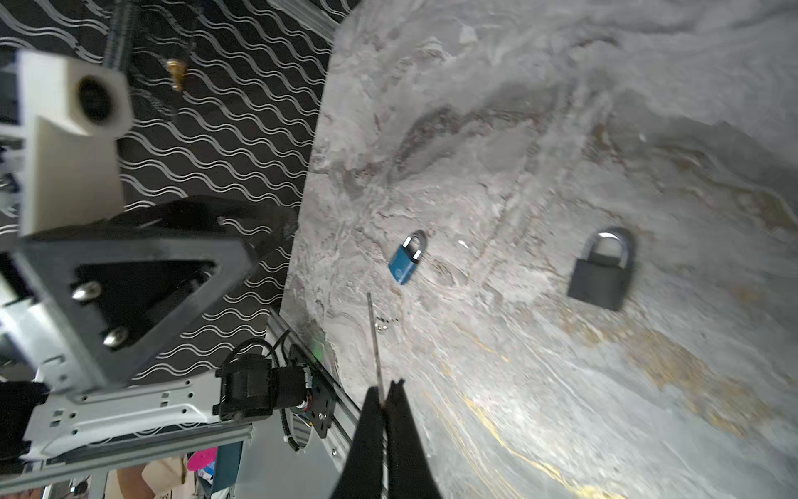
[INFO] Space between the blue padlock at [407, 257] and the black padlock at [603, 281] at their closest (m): 0.17
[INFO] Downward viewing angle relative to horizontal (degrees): 40
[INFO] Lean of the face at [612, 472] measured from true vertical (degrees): 90
